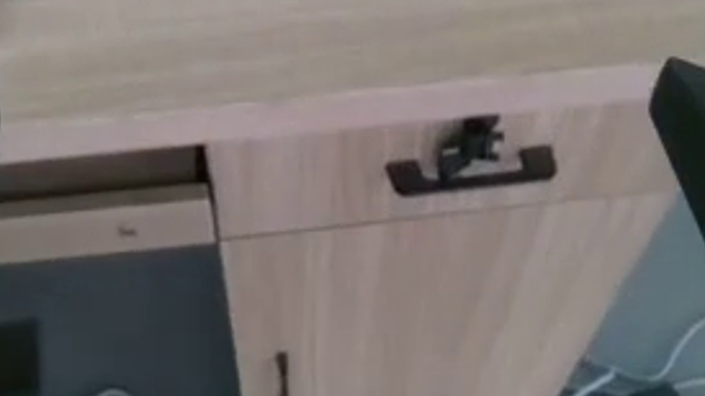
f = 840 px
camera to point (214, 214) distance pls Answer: 56.3 cm
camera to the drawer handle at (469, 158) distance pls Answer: 53.3 cm
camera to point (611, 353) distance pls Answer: 126.8 cm
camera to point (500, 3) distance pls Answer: 50.9 cm
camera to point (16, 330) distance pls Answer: 115.7 cm
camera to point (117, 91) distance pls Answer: 44.9 cm
